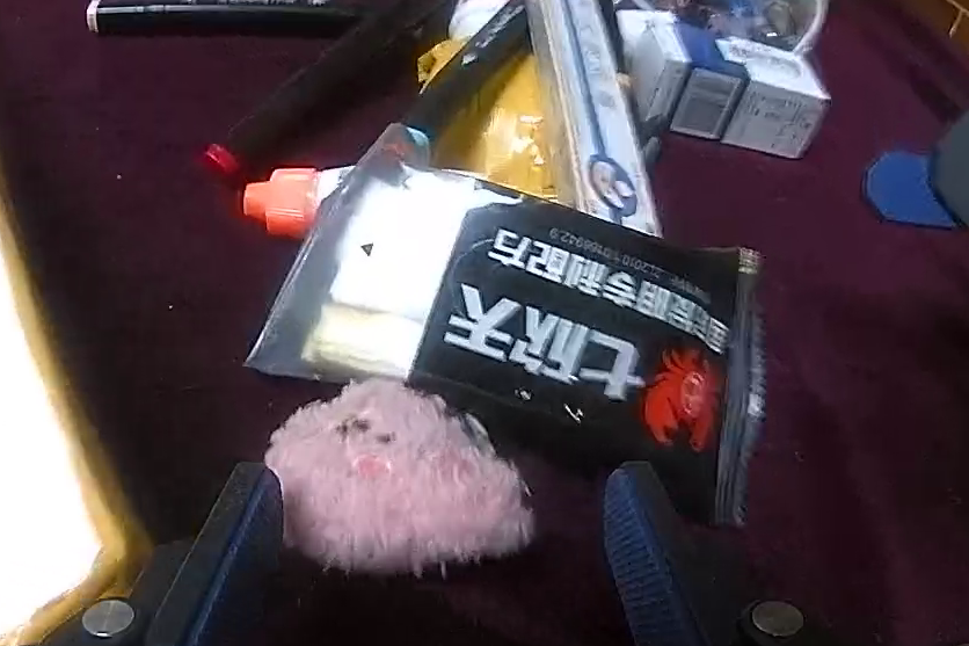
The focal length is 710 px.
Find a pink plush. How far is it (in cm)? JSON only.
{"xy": [396, 484], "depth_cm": 13.4}
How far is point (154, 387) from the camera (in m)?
0.171
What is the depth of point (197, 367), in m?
0.177
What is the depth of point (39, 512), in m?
0.143
